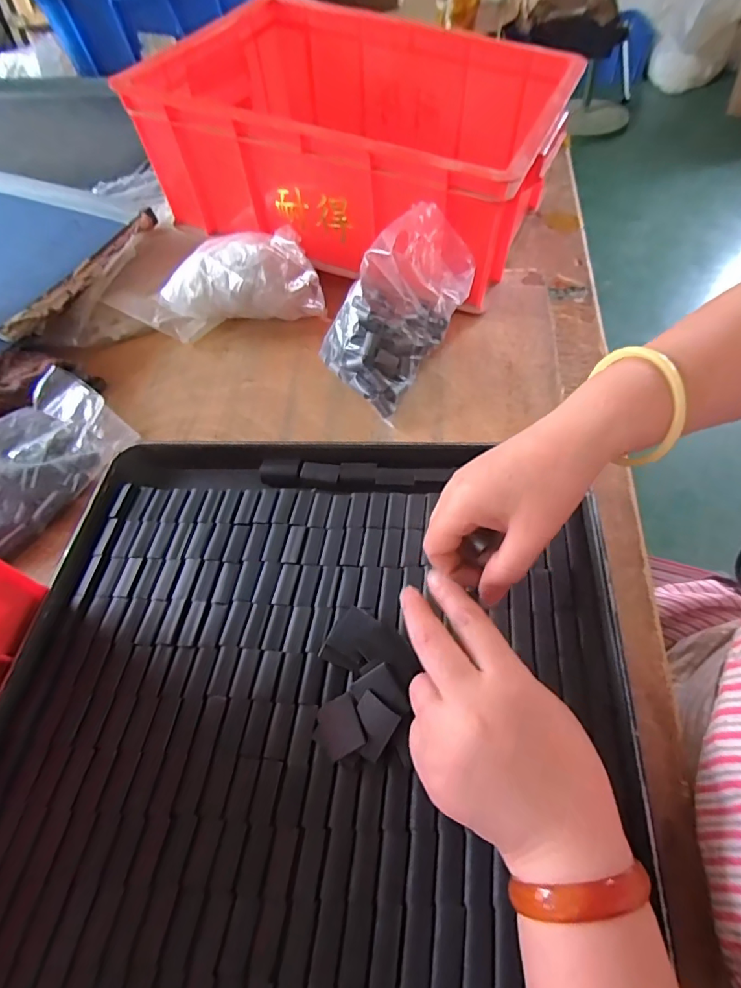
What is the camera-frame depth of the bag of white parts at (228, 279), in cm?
52.4
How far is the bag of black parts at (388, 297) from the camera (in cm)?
43.9
